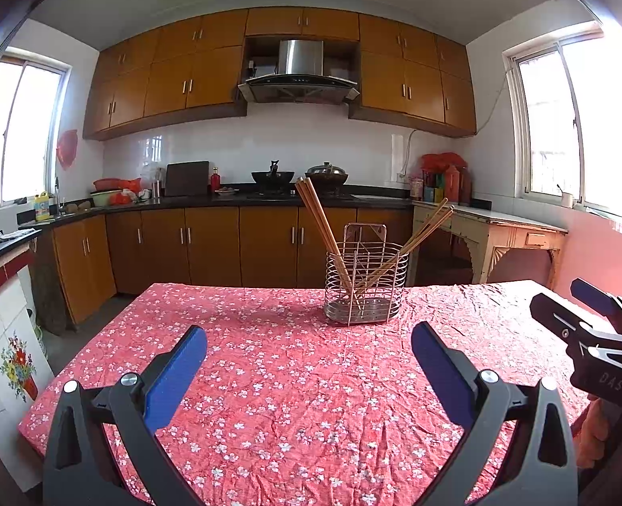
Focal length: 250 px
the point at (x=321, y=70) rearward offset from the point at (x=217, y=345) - 1.18 meters
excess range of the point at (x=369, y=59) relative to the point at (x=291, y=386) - 1.17 meters
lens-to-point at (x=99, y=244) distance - 1.37 meters
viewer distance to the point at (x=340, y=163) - 2.03 meters
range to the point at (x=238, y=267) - 1.62 meters
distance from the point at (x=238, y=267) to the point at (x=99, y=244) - 1.16 meters
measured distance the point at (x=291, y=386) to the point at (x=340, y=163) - 2.01 meters
